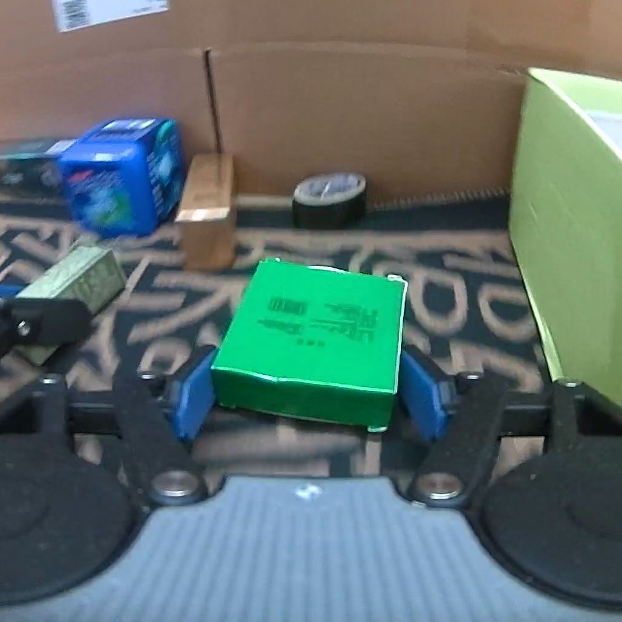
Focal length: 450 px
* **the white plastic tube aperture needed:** not found
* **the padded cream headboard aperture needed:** not found
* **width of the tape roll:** 4.1 cm
